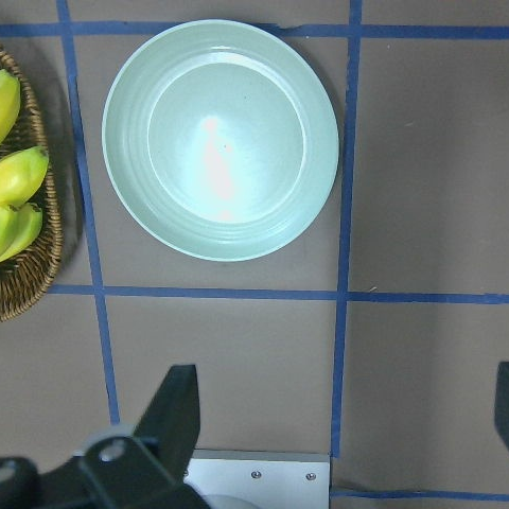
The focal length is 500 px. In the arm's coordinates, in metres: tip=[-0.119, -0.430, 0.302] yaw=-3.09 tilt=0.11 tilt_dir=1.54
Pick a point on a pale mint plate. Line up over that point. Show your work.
Pale mint plate: pixel (221, 126)
Spot straight below the gripper: (332, 191)
Gap right in the image ≈ -0.095 m
Gap up in the image ≈ 0.060 m
Image right, in the arm's axes = (cos(yaw), sin(yaw)) = (cos(-3.09), sin(-3.09)) = (-0.999, -0.052)
Image up, in the arm's axes = (-sin(yaw), cos(yaw)) = (0.052, -0.999)
Move = gap right × image right + gap up × image up = -0.095 × (-0.999, -0.052) + 0.060 × (0.052, -0.999) = (0.098, -0.055) m
Target = tip + move = (-0.119, -0.430) + (0.098, -0.055) = (-0.021, -0.485) m
Distance to move = √(0.098² + (-0.055)²) = 0.112 m
Already lined up (within 0.02 m)? 0.112 ≥ 0.02, so no
